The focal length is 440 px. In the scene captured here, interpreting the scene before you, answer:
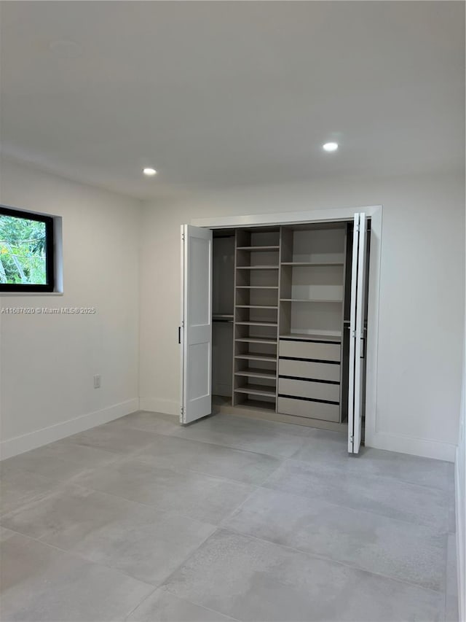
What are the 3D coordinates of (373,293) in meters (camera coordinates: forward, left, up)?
(4.09, -1.30, 0.16)

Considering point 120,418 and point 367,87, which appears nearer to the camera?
point 367,87

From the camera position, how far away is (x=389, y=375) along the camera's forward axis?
4.06 meters

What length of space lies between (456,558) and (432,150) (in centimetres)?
267

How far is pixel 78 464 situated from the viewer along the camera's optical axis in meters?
3.64

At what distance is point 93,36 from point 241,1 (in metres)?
0.66

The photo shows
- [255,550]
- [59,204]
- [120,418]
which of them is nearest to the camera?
[255,550]

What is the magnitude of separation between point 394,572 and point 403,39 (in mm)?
2526

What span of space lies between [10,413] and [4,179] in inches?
77.9

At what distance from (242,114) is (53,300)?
255 cm

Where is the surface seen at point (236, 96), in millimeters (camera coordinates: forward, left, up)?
(2385, -18, 1156)

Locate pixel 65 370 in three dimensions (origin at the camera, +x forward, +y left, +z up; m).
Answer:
(4.30, 1.63, -0.58)

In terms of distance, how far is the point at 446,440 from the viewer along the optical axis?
3.84 meters

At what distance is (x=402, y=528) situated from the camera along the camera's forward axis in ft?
8.99

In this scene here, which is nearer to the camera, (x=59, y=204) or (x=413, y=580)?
(x=413, y=580)

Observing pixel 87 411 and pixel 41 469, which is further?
pixel 87 411

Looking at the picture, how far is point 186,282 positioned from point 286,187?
4.58 ft

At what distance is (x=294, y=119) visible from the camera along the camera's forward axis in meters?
2.70

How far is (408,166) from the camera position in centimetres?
368

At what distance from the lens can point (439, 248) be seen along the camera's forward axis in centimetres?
381

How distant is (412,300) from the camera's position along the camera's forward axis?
155 inches

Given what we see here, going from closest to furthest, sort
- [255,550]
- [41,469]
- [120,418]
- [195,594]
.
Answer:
[195,594] → [255,550] → [41,469] → [120,418]

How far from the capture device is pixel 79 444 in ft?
13.5
